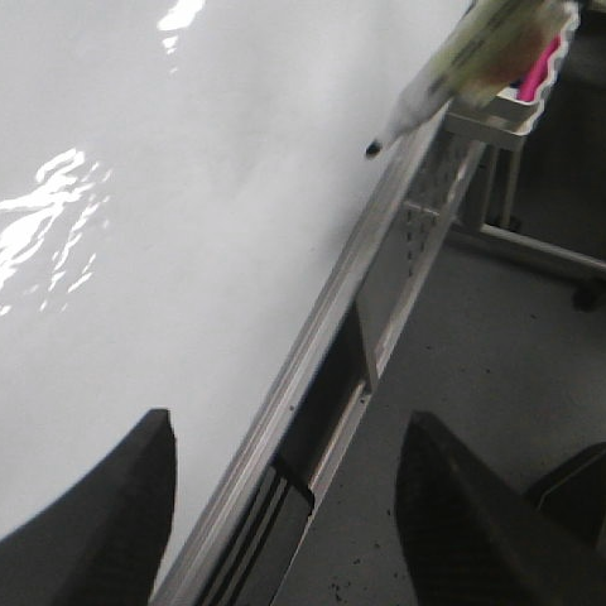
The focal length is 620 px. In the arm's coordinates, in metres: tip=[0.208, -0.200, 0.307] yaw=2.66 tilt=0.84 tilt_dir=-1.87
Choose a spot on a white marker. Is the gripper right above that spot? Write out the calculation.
White marker: at (503, 37)
Going straight down, the gripper lands at: (385, 580)
Offset right in the image ≈ 0.063 m
Offset up in the image ≈ 0.146 m
Image right, in the arm's axes = (cos(yaw), sin(yaw)) = (cos(2.66), sin(2.66)) = (-0.886, 0.463)
Image up, in the arm's axes = (-sin(yaw), cos(yaw)) = (-0.463, -0.886)
Move = offset right × image right + offset up × image up = 0.063 × (-0.886, 0.463) + 0.146 × (-0.463, -0.886) = (-0.123, -0.100) m
Target = tip + move = (0.208, -0.200) + (-0.123, -0.100) = (0.085, -0.300) m
Length of the move = √((-0.123)² + (-0.100)²) = 0.159 m
Lined up (within 0.02 m)? 0.159 ≥ 0.02, so no
